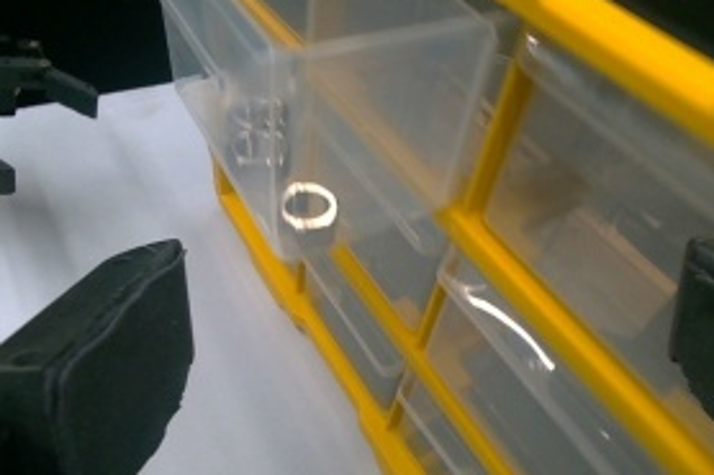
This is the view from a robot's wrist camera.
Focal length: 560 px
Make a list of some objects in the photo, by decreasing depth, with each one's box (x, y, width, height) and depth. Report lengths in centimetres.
clear plastic drawer: [306, 254, 100, 154], 32.2 cm
clear plastic drawer: [349, 218, 100, 113], 27.3 cm

